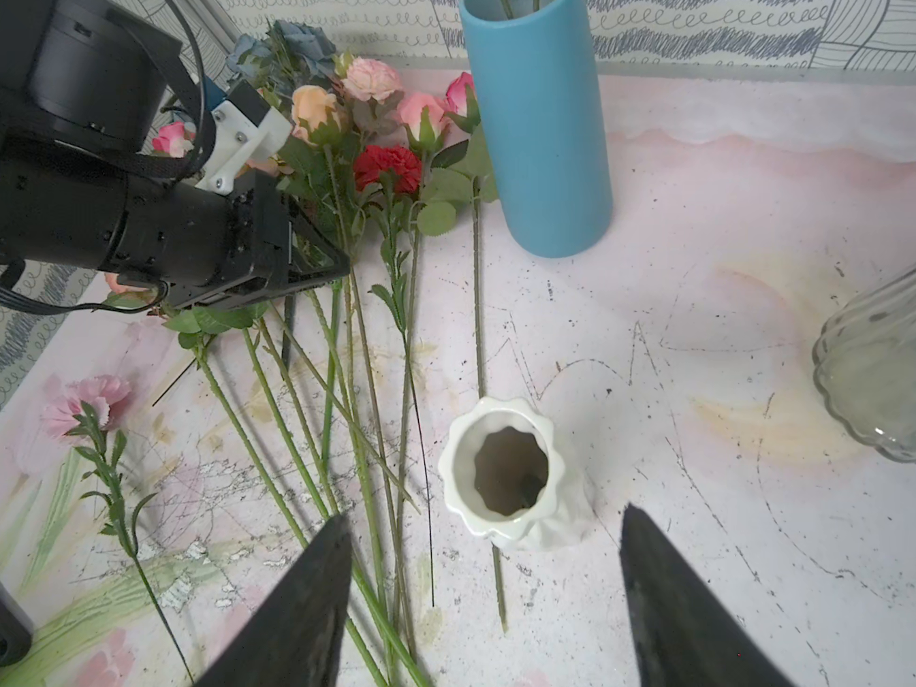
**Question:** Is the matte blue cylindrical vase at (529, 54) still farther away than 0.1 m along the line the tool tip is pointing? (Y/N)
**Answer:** Y

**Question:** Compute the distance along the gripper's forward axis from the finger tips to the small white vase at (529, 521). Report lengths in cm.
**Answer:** Approximately 5.3 cm

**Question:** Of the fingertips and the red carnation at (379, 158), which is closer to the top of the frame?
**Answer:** The red carnation at (379, 158)

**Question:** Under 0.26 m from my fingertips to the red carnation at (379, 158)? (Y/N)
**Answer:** N

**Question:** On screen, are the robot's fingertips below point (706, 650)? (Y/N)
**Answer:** N

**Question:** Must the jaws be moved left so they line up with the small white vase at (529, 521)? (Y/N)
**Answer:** N

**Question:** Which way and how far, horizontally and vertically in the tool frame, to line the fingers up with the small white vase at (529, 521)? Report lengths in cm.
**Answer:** Right: 1.8 cm / down: 6.5 cm

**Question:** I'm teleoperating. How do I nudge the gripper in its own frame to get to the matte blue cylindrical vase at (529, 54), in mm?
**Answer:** Right: 25 mm / up: 77 mm / forward: 220 mm

